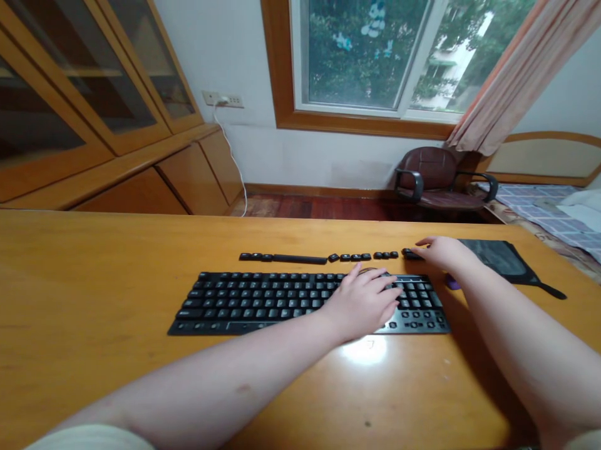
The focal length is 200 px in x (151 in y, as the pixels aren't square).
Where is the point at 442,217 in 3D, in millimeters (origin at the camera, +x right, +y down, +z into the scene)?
(1212, -81, 1498)

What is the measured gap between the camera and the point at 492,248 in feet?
1.384

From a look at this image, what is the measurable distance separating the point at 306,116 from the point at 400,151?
82.0 centimetres

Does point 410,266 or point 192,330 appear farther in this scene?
point 410,266

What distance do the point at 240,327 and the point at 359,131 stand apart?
166.2 centimetres

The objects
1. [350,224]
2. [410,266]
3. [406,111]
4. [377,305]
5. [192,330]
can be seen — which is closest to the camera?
[377,305]

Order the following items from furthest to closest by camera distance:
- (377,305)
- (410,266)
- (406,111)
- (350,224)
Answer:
(406,111)
(350,224)
(410,266)
(377,305)

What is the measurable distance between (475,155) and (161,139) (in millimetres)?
2018

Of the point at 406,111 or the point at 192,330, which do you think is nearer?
the point at 192,330

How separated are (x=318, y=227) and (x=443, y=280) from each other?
1.093ft

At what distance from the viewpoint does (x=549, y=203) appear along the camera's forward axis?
1095 millimetres

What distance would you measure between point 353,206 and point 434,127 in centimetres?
99.8

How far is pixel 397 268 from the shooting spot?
409 millimetres

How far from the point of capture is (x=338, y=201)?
185.1 cm

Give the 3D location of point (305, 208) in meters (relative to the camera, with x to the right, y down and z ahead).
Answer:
(0.056, -0.198, 1.792)

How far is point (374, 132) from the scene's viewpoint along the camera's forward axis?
4.598ft

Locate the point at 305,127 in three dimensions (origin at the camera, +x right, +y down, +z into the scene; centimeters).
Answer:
(4.8, -95.2, 145.1)

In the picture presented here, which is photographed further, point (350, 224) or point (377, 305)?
point (350, 224)

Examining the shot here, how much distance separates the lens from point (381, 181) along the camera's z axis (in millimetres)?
1727

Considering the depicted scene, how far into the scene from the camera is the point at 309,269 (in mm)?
385

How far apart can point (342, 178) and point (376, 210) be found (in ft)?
1.701

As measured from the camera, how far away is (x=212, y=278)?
38.5 centimetres

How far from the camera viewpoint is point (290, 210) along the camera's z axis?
71.04 inches
